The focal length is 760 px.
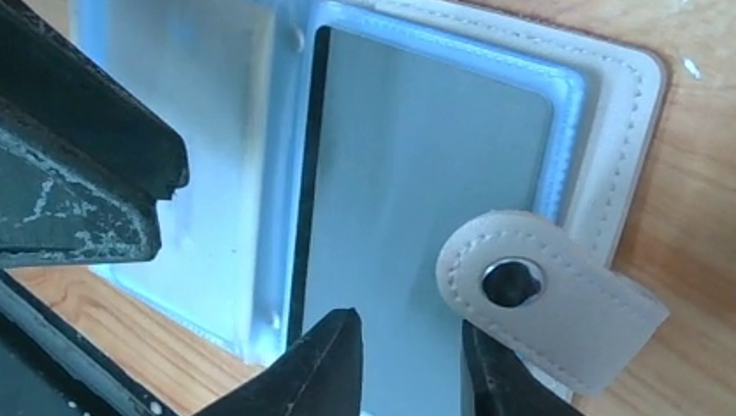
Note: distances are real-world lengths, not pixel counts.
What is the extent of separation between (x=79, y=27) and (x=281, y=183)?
3.03 inches

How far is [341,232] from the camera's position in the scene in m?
0.168

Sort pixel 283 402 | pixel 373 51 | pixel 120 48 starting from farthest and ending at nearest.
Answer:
pixel 120 48
pixel 373 51
pixel 283 402

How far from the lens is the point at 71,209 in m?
0.139

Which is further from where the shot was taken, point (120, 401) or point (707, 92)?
point (120, 401)

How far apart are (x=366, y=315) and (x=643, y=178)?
0.070 metres

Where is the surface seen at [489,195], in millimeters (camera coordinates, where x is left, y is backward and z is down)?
(-23, -144, -2)

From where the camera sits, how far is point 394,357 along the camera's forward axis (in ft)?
0.556

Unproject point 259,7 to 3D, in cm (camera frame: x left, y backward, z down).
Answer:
(2.3, -16.6, -4.3)

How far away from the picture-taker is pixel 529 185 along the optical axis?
138 millimetres

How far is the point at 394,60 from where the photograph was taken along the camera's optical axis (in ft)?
0.486

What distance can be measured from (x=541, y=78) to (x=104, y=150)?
90 mm

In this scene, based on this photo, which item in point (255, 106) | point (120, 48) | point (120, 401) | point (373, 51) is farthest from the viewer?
point (120, 401)

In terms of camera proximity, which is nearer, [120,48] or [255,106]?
[255,106]

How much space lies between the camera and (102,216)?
0.140 meters

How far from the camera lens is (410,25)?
0.145m

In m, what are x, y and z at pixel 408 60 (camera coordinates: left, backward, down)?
(-0.008, -0.146, -0.028)

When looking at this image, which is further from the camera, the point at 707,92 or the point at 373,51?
the point at 373,51

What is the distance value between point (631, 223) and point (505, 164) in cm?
2.6

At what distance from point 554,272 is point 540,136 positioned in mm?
25

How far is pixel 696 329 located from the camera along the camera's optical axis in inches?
5.20

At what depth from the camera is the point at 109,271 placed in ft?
0.740
